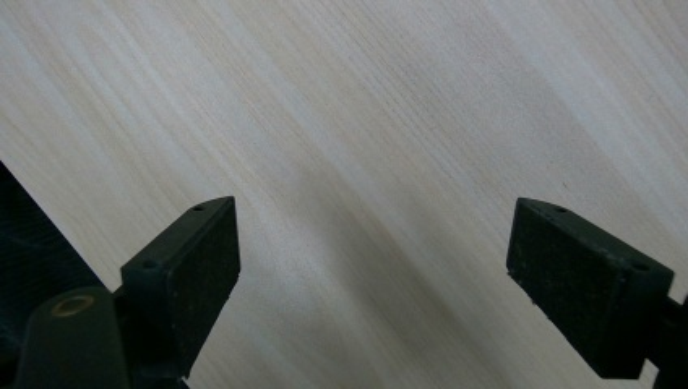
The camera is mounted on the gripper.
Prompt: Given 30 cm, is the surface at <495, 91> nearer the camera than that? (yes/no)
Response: yes

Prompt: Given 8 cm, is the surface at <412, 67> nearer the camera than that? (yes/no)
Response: no

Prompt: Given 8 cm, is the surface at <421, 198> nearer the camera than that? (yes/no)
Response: no

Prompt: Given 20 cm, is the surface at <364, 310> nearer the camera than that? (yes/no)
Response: yes

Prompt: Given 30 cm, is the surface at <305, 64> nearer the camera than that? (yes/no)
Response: yes

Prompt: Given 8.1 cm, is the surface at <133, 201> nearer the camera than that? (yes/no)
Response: no

